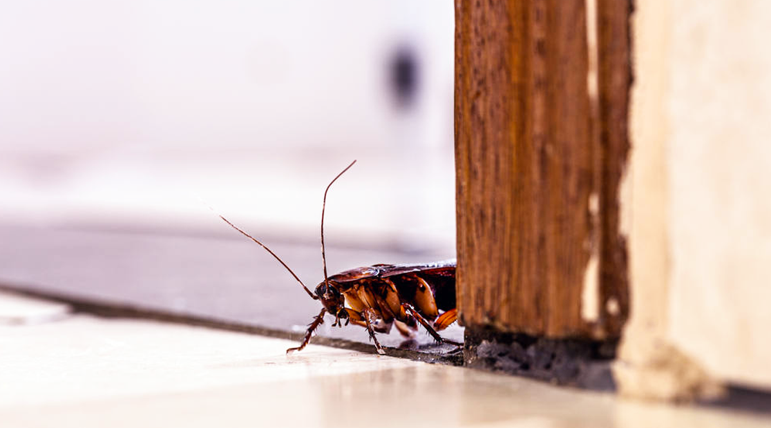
distance from camera to the cockroach located at (382,294) (inches) ... 9.1
